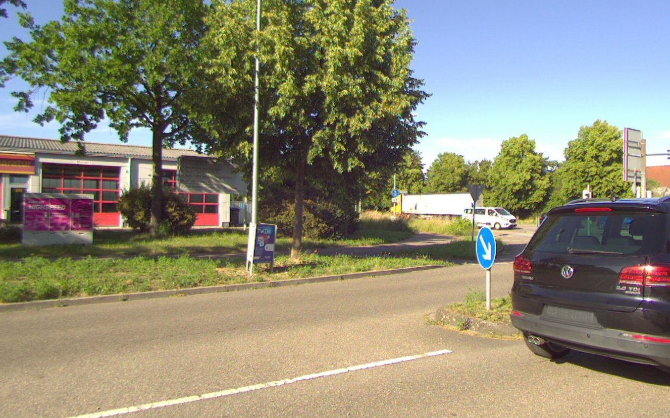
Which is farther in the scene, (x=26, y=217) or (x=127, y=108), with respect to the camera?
(x=127, y=108)

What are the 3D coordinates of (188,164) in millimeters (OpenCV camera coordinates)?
(-6557, -1931, 22402)

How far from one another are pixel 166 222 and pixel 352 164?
9.59m

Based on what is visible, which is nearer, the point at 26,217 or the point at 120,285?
the point at 120,285

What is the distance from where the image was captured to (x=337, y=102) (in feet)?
38.9

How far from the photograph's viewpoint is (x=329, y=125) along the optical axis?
41.5 ft

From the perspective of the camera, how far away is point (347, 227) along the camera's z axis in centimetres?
2620

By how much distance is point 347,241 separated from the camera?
21.9 metres

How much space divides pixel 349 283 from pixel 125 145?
2736 cm

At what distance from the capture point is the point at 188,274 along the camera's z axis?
1055 centimetres

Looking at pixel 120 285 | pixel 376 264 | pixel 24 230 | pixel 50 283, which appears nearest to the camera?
pixel 50 283

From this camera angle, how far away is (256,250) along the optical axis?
11.7m

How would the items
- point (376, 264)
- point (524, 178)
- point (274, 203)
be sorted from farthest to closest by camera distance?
point (524, 178) → point (274, 203) → point (376, 264)

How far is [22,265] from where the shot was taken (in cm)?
1020

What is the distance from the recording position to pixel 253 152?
1317cm

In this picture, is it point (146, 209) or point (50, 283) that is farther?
point (146, 209)

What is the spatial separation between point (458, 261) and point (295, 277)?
6.50 metres

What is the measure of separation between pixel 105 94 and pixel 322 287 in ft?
49.4

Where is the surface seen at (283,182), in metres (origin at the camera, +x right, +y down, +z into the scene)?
(-2.68, -1.35, 26.05)

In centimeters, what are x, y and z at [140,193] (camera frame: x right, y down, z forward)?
(-755, -58, 1948)

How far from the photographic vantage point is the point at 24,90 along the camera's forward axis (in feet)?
55.6

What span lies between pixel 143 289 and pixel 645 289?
836cm

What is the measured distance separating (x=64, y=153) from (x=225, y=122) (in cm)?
1985
